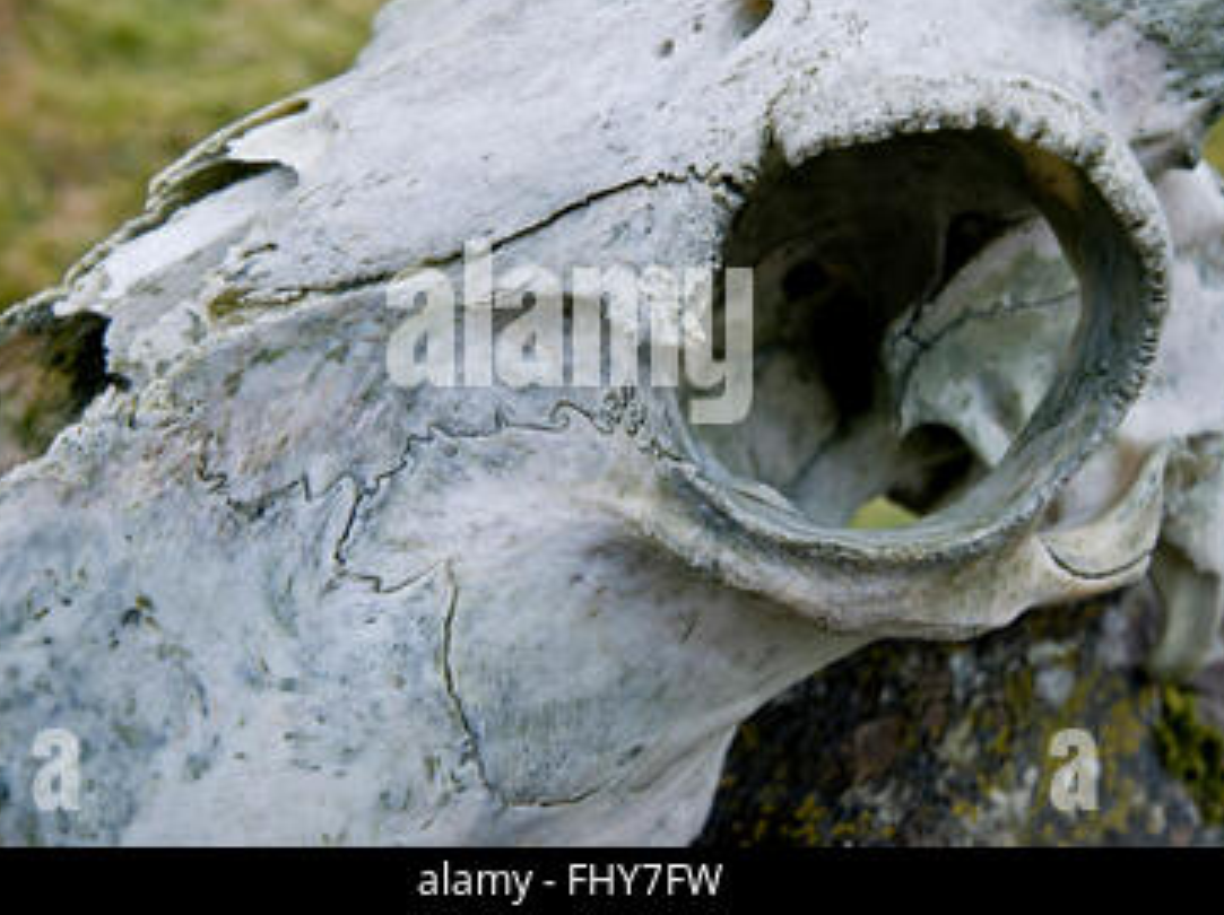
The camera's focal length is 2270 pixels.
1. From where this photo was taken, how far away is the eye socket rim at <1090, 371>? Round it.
21 centimetres.
